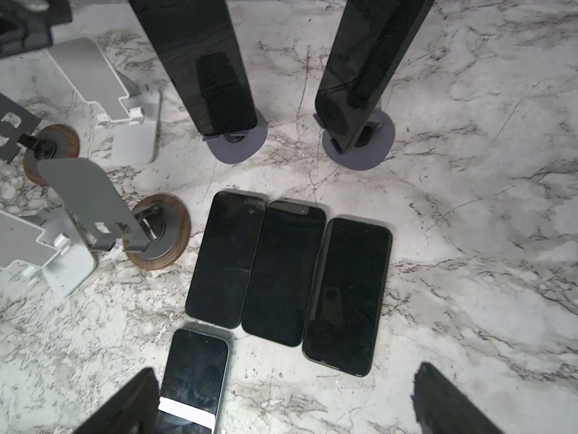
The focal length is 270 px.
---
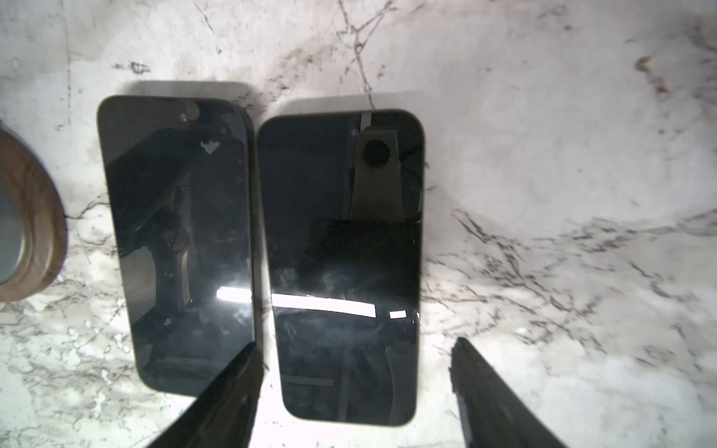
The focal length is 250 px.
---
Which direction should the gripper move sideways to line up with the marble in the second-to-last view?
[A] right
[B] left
A
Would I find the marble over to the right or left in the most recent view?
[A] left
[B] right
B
